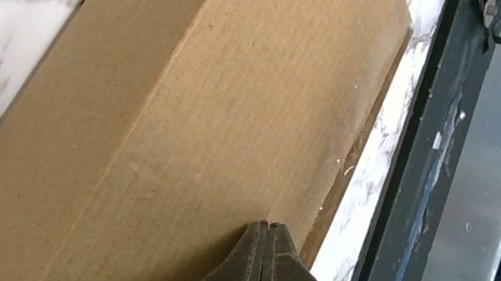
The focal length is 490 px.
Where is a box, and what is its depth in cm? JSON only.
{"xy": [197, 107], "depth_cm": 11.4}
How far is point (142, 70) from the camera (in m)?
0.11
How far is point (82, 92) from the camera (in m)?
0.11
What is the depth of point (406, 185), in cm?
39.3
